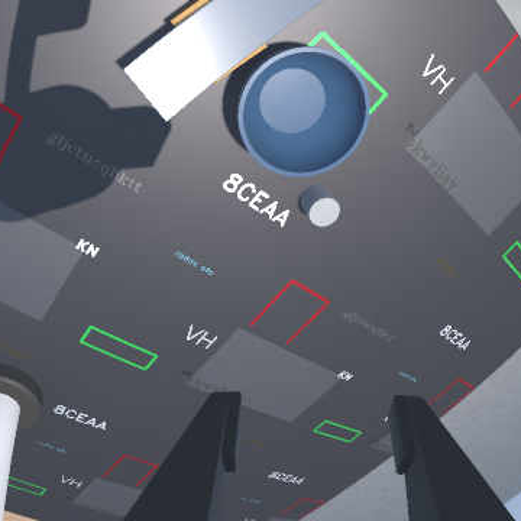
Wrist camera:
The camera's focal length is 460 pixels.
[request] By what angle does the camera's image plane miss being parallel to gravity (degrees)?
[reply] 54
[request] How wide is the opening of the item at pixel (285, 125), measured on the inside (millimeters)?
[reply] 84
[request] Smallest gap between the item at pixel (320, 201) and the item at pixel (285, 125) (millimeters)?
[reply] 31
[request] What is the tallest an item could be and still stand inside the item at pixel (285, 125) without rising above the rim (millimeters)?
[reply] 35
